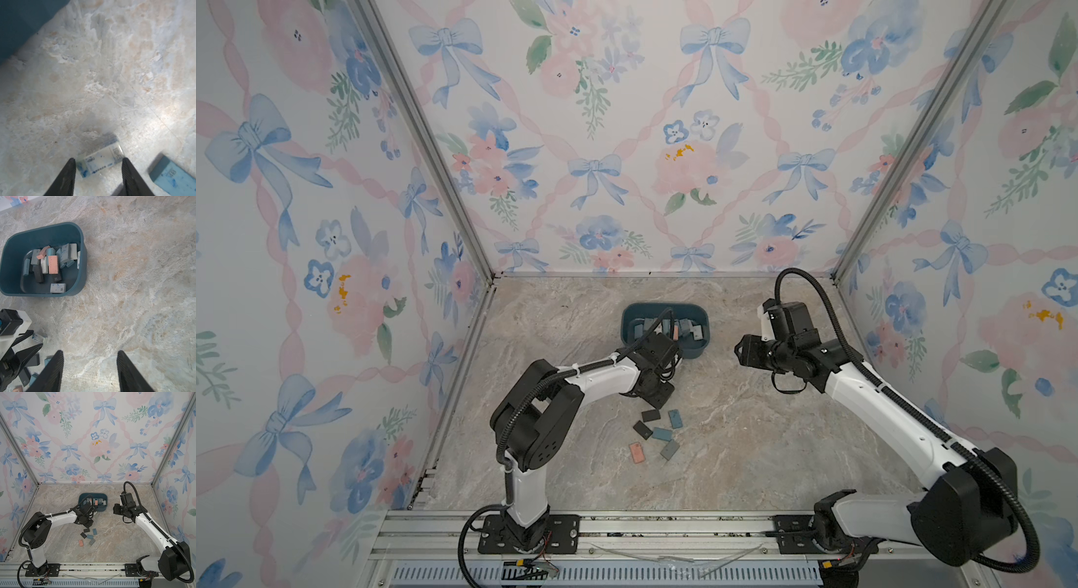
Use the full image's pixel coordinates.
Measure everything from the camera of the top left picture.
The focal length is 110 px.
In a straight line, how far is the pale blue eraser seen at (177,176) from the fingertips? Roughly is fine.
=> Something like 3 in.
